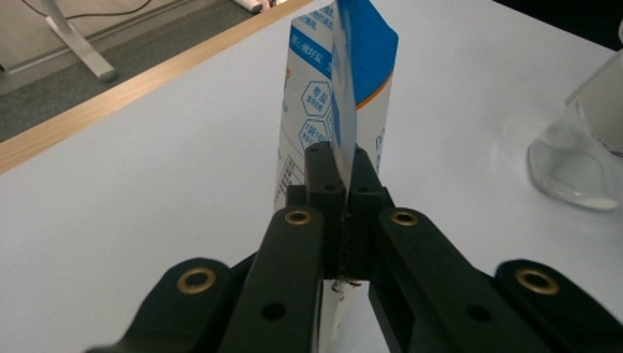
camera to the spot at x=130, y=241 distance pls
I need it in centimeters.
About 22.9 centimeters.

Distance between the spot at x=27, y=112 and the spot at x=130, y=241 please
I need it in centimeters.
About 145.4 centimeters.

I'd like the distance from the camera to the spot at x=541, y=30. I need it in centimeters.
About 43.7 centimeters.

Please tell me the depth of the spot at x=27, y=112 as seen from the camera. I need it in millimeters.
About 1249 millimeters.

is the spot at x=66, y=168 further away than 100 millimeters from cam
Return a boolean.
True

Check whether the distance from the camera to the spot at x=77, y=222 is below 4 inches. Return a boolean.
False

